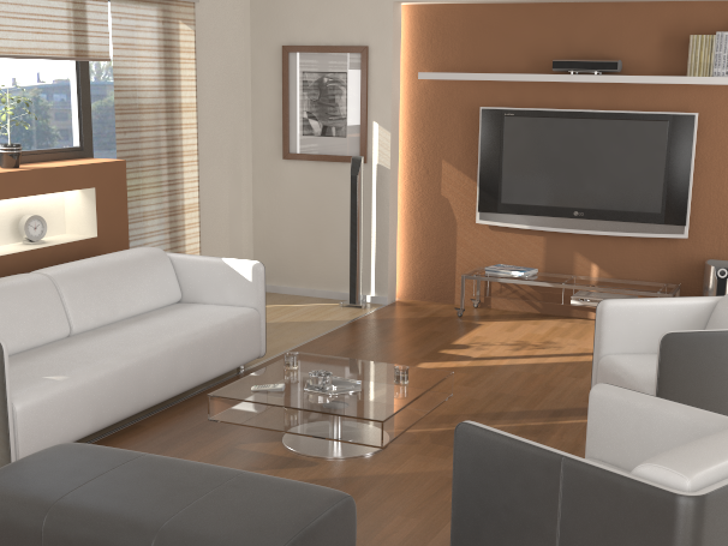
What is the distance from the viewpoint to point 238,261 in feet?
21.4

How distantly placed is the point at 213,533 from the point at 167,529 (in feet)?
0.51

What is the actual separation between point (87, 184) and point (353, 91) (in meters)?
2.41

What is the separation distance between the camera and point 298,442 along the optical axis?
519 centimetres

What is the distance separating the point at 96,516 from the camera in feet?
11.5

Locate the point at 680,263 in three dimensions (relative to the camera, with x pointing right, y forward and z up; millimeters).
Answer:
(2307, 7733, 69)

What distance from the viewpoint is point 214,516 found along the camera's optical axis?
11.4ft

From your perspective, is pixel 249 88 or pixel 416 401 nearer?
pixel 416 401

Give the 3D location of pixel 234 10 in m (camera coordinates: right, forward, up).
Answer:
(-0.99, 8.39, 2.03)

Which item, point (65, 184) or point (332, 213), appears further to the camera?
point (332, 213)

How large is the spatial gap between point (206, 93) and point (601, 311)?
389 cm

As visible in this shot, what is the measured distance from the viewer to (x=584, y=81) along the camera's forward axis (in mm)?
7636

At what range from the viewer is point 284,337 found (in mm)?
7349

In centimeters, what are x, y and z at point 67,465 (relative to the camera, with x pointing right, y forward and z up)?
(-109, 392, -71)

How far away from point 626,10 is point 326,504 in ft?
17.1

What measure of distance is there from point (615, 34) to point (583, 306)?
1.96 metres

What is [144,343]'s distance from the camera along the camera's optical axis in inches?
219

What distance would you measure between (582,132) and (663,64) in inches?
28.7

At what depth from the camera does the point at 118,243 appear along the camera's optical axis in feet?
23.3

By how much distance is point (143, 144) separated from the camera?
292 inches

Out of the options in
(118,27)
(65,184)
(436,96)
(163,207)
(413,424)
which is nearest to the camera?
(413,424)

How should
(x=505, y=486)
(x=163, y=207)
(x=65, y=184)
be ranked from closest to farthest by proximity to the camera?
(x=505, y=486) → (x=65, y=184) → (x=163, y=207)

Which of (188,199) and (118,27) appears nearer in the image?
(118,27)
